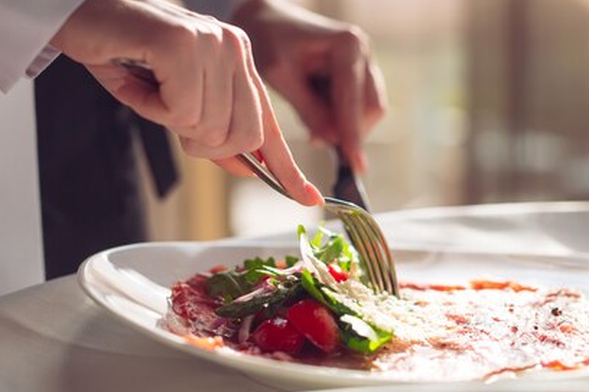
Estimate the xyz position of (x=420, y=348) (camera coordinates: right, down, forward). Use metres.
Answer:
(0.08, 0.10, 0.67)

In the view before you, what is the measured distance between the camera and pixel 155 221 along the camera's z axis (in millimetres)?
2950

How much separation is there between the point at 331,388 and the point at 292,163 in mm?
269

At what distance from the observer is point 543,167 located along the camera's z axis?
3.06m

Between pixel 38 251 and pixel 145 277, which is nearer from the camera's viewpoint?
pixel 145 277

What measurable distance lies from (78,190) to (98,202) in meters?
0.03

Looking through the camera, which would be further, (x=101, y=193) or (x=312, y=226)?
(x=101, y=193)

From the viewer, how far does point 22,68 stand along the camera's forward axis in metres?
0.81

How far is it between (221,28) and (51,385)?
0.28m

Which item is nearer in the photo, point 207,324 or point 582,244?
point 207,324

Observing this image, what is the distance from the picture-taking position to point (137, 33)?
28.9 inches

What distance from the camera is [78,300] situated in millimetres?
774

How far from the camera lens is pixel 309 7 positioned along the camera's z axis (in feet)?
9.79

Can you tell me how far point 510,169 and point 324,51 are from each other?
1.97 meters

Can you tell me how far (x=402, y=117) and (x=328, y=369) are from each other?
2540 millimetres

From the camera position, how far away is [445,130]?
121 inches

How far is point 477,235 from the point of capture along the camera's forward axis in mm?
1056

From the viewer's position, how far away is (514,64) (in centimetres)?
304

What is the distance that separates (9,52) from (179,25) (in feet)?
0.51

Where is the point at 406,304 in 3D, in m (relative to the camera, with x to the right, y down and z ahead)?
(0.08, 0.08, 0.78)

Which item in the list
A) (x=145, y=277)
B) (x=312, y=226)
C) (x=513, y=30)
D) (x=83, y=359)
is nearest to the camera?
(x=83, y=359)

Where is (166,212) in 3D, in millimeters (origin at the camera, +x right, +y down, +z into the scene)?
(-353, 46, 2970)

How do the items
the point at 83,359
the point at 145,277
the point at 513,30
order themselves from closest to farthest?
the point at 83,359
the point at 145,277
the point at 513,30
